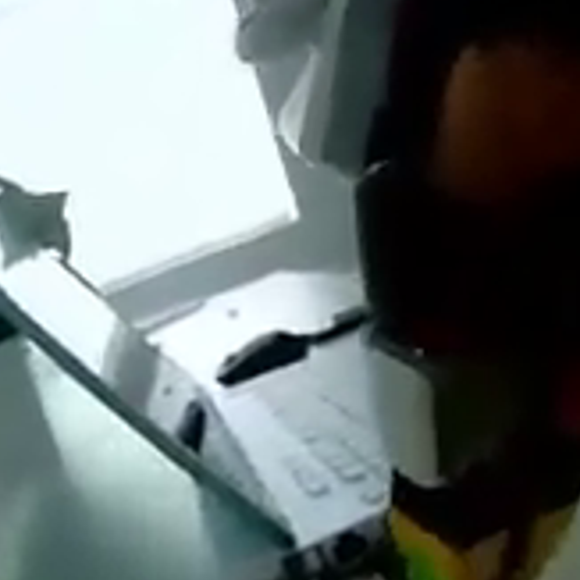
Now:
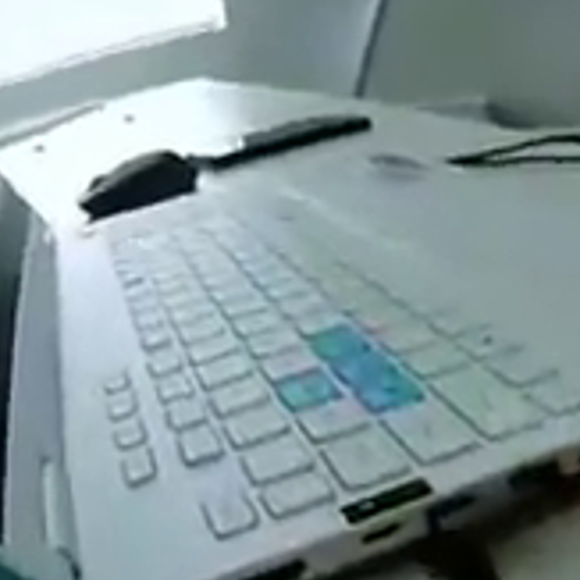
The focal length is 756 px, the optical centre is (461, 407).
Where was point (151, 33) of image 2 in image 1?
[237, 233]
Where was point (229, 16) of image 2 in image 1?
[300, 207]
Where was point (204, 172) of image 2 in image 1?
[312, 344]
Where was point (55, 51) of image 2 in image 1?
[143, 258]
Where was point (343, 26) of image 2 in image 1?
hidden
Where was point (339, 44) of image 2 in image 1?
hidden
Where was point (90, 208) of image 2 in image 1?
[226, 379]
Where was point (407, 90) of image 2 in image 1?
hidden
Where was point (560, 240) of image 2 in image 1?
hidden
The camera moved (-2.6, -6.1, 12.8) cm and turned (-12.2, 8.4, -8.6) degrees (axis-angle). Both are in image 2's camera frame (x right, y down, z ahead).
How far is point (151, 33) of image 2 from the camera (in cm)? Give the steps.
Match in image 1: (237, 233)
Lens distortion: too large to triangulate
Depth by eye ≈ 213.9 cm
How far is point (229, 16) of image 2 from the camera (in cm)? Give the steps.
Match in image 1: (300, 207)
Lens distortion: too large to triangulate
Depth by eye ≈ 222.5 cm
